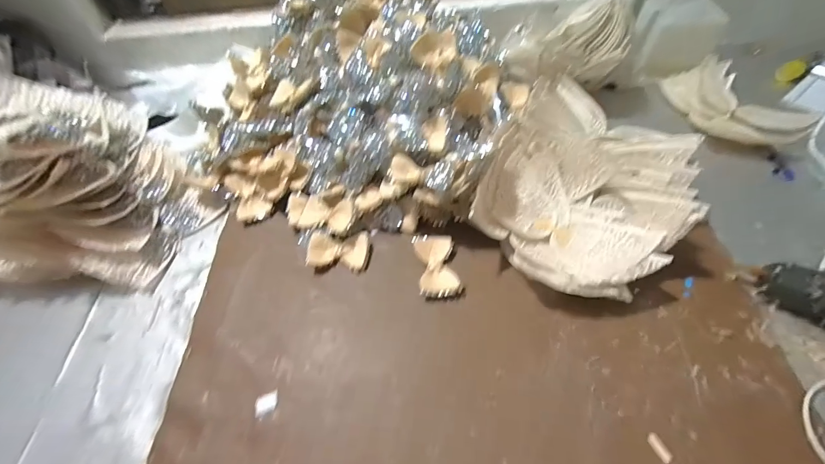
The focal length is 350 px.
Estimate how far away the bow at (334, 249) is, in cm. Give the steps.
Endpoints: (306, 251), (370, 252)
Real size ≈ 9.0 cm
Size in the image = √((370 − 306)² + (252 − 251)²) = 64 px
Depth = focal length × real size / size in the image = 350 × 9.0 / 64 = 49.2 cm
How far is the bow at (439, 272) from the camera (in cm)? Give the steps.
Endpoints: (432, 235), (442, 298)
Real size ≈ 8.6 cm
Size in the image = √((442 − 432)² + (298 − 235)²) = 64 px
Depth = focal length × real size / size in the image = 350 × 8.6 / 64 = 47.0 cm
